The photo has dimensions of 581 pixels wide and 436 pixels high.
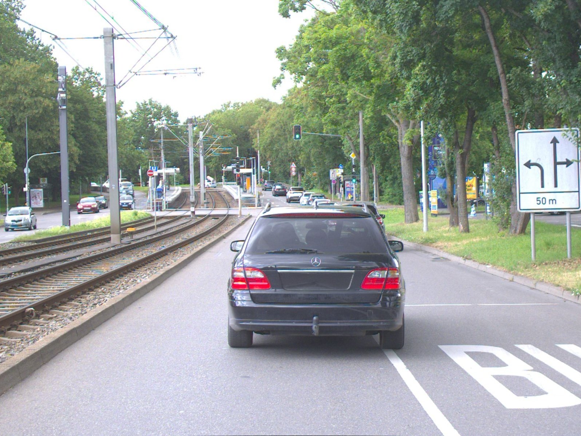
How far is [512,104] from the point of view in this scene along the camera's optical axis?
33.0 m

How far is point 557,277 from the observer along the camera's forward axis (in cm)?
2185

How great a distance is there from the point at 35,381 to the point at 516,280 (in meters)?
14.8

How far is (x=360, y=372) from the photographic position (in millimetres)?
11373

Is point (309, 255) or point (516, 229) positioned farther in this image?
point (516, 229)

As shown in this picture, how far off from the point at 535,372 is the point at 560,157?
13.7 metres

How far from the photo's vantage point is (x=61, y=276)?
24.5m

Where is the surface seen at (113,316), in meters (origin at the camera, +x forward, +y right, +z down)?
(15.32, -2.19, 1.20)

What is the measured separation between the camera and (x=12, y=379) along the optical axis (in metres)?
9.83

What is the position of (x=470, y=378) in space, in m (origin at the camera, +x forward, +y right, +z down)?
(11.05, 1.60, 1.42)

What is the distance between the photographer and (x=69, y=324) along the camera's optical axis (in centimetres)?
1475

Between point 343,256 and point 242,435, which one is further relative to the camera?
point 343,256

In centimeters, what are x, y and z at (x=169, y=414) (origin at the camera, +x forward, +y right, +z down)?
(907, -89, 142)

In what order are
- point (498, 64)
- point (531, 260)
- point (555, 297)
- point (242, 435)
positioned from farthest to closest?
point (498, 64) → point (531, 260) → point (555, 297) → point (242, 435)

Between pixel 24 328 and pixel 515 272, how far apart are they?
12719 mm

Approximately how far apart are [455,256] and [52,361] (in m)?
22.2

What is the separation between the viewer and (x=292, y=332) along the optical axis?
11498 millimetres

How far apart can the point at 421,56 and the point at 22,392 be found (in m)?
24.4

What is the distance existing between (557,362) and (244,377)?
10.3 feet

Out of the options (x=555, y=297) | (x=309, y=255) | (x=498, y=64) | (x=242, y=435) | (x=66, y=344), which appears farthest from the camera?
(x=498, y=64)

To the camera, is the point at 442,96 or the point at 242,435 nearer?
the point at 242,435

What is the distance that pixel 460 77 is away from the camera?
3439 centimetres

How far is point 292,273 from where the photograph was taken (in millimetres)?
11498
